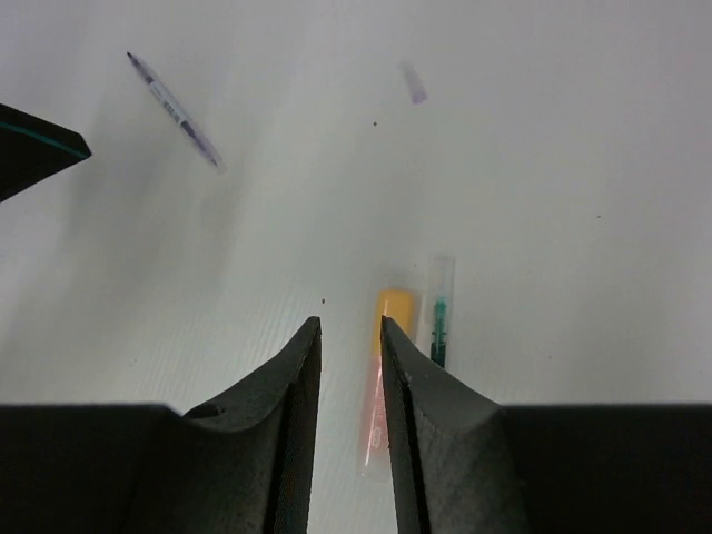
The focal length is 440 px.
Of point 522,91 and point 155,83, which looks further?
point 155,83

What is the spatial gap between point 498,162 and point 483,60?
83 mm

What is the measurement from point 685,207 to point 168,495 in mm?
344

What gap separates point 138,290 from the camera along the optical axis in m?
0.32

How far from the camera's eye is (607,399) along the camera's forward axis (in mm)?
266

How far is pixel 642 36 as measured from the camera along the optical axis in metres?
0.31

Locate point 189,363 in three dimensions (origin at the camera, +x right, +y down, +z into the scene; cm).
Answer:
(-11.6, 6.7, 30.5)

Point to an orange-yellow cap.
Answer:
(395, 310)

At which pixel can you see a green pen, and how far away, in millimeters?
(439, 323), 282 millimeters

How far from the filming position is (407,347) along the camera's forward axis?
4.44 inches

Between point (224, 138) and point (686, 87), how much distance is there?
33.5cm

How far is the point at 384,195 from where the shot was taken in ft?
1.02

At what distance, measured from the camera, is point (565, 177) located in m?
0.30

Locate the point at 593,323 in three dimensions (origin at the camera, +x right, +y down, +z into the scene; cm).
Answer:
(15.3, 3.5, 27.6)

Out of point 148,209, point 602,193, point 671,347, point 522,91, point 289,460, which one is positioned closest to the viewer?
point 289,460

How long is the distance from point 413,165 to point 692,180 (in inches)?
7.27

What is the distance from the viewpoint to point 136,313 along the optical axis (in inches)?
12.52

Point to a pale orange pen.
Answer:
[378, 402]

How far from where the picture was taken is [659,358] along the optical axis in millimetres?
266

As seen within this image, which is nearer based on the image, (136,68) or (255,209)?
(255,209)
